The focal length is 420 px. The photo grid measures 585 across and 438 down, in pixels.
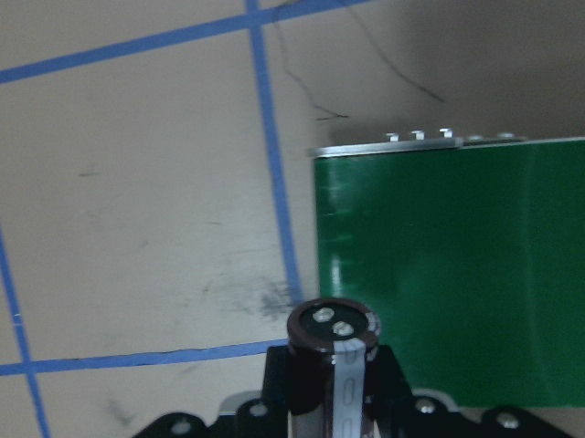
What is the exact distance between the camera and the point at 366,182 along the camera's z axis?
0.240 metres

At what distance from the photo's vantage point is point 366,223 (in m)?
0.245

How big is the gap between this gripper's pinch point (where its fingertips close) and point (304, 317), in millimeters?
30

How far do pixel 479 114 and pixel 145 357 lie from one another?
1.067 ft

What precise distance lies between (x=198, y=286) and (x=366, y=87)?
202mm

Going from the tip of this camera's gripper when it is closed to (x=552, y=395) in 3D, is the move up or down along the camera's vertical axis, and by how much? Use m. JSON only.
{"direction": "down", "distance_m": 0.044}

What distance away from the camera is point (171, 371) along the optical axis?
35.9cm

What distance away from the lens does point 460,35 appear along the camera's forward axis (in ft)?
0.937

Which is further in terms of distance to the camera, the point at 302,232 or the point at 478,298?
the point at 302,232

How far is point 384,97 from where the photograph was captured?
29.9 cm

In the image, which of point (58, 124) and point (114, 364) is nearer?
point (58, 124)

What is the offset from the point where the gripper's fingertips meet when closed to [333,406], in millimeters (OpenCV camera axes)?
(0, 1, -27)

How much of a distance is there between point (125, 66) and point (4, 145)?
0.424ft

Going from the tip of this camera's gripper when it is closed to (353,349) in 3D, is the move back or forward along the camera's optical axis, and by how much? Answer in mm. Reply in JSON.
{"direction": "back", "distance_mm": 30}

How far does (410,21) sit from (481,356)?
22.2cm

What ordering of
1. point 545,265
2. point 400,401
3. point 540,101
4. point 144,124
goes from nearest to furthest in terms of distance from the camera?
1. point 400,401
2. point 545,265
3. point 540,101
4. point 144,124

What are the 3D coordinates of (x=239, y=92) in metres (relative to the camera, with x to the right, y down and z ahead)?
(-0.043, -0.094, 0.315)

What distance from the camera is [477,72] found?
287 mm

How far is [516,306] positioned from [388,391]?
0.491 ft

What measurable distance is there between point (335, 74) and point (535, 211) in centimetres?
16.0

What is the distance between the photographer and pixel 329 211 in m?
0.251

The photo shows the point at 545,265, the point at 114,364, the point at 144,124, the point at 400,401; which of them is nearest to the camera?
the point at 400,401

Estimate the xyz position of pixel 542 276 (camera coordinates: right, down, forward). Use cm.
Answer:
(13.7, 3.2, 23.5)

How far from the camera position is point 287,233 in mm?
325

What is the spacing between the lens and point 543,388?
0.796 feet

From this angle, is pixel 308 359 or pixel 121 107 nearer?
pixel 308 359

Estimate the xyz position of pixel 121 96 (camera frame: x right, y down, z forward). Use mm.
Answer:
(-137, -95, 329)
